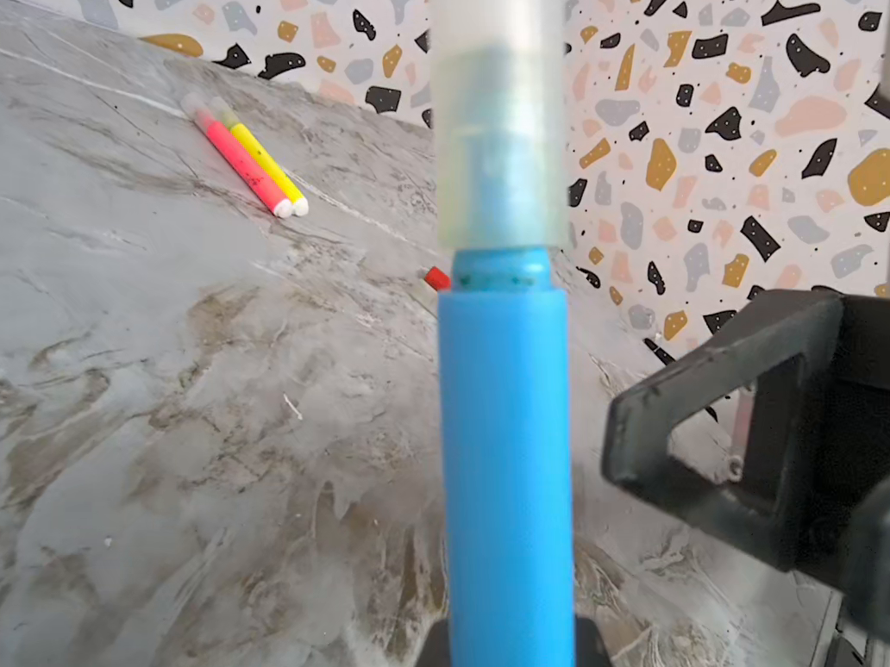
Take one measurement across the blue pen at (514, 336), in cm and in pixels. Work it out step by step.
Actual size ~ 1.4 cm
Endpoints: (439, 338), (566, 336)
Size in the image = sqrt((566 - 439)**2 + (338 - 336)**2) = 127 px
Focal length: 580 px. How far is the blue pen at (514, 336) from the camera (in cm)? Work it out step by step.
Distance = focal length * actual size / size in the image = 580 * 1.4 / 127 = 6.4 cm
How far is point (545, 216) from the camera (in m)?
0.066
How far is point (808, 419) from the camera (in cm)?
14.8
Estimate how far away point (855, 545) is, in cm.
7.4
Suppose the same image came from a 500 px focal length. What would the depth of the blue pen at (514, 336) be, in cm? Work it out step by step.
Distance = focal length * actual size / size in the image = 500 * 1.4 / 127 = 5.5 cm
